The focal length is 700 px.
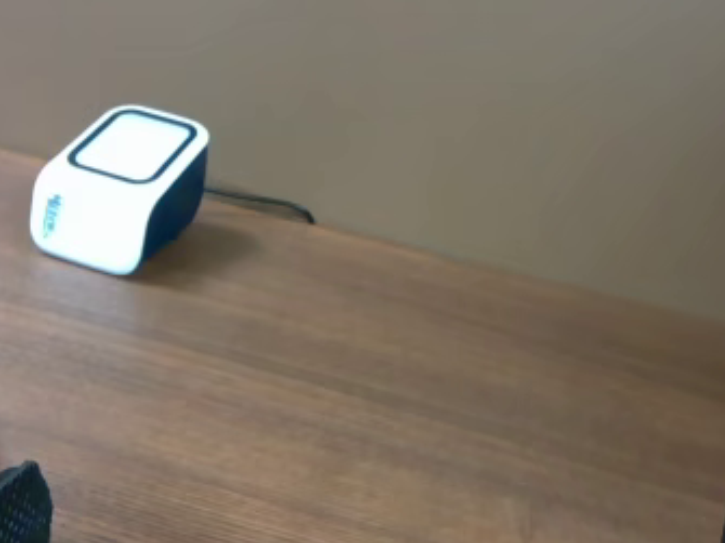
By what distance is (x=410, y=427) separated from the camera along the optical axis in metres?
0.419

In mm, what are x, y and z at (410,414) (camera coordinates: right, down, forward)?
(30, 87, 431)

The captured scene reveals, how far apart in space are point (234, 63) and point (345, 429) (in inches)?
13.67

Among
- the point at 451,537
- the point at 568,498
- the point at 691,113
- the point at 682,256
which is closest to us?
the point at 451,537

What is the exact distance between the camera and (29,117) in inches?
25.98

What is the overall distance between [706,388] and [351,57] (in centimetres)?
38.4

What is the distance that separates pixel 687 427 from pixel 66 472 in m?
0.384

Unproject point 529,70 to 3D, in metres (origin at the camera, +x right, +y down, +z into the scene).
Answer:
(0.136, -0.163, 0.560)

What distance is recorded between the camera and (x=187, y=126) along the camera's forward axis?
22.01 inches

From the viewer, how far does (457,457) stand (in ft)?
1.319

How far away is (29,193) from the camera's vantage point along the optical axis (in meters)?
0.597

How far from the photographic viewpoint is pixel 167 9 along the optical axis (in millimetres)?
592

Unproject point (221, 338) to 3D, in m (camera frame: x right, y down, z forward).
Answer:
(-0.091, 0.044, 0.466)

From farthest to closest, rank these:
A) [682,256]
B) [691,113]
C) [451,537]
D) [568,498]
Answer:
[682,256] → [691,113] → [568,498] → [451,537]

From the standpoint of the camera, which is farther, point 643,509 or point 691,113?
point 691,113

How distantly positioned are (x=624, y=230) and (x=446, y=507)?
0.342 m

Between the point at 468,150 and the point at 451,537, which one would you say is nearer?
the point at 451,537

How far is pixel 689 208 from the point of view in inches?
23.12

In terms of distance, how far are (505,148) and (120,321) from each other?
337mm

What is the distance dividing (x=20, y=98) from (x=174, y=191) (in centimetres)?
24.4

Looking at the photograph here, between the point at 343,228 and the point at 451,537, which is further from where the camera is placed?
the point at 343,228

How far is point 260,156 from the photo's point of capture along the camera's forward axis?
2.090ft

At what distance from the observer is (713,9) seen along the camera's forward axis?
1.690ft
